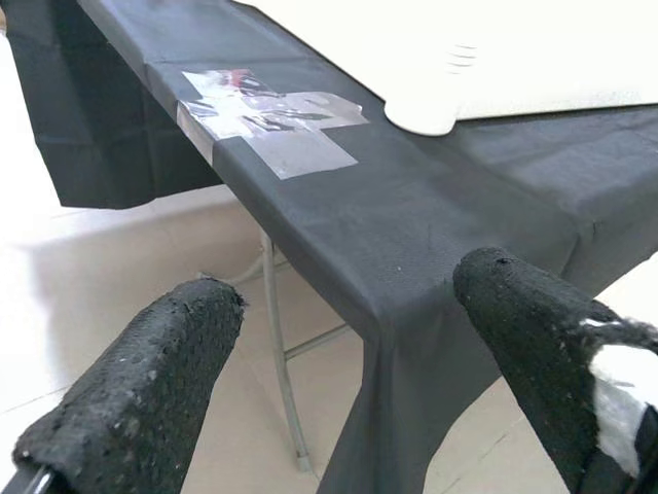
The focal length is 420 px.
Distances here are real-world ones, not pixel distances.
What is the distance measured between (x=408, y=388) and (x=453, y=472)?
0.78m

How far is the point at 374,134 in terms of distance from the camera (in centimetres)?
33.9

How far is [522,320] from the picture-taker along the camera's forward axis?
0.255ft

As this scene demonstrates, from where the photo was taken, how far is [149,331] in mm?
70

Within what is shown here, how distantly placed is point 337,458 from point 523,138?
0.31 m

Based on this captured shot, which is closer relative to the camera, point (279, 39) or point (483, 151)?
point (483, 151)

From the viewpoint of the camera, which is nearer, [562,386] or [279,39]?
[562,386]

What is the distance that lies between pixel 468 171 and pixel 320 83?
0.18 meters

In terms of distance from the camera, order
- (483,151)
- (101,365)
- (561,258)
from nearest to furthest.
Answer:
(101,365) < (561,258) < (483,151)

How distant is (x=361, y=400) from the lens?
0.673ft

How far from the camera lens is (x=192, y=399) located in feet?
0.24

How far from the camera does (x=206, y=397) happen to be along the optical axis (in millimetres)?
82

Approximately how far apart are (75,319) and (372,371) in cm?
96.1

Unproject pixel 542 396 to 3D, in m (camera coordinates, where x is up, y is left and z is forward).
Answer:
(-0.026, -0.037, 0.072)

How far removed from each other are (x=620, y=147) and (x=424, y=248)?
0.29 meters

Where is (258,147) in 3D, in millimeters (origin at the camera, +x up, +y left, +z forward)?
(70, 49, 290)

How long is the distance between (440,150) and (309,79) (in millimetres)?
157

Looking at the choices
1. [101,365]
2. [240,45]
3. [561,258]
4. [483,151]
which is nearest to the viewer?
[101,365]

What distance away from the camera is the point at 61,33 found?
73.0 centimetres

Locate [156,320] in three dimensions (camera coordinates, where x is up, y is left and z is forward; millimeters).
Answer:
(-13, 30, 73)

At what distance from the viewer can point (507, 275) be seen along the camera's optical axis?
0.09 m

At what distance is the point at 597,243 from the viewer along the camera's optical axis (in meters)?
0.30

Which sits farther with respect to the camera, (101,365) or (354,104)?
(354,104)
